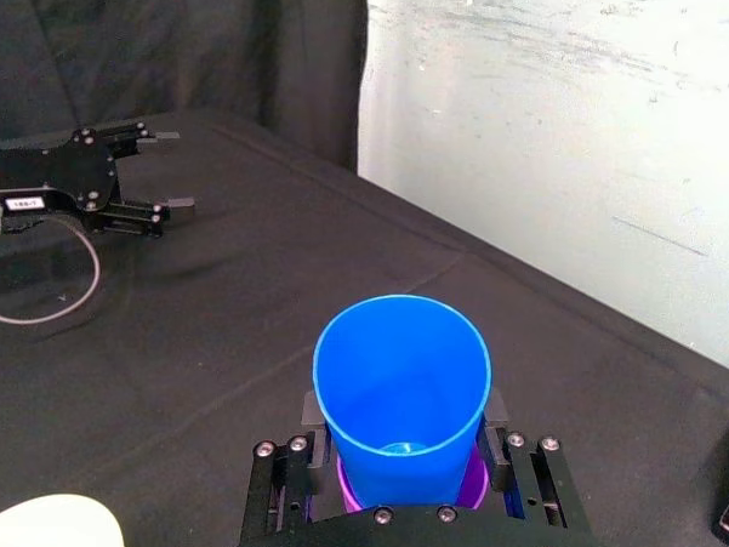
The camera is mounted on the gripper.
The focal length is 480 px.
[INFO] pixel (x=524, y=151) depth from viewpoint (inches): 28.3
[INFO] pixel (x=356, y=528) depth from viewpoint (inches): 4.7
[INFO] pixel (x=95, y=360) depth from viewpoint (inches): 13.7
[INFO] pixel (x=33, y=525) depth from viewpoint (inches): 7.0
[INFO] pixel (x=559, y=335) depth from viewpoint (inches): 15.1
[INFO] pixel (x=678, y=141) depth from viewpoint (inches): 21.8
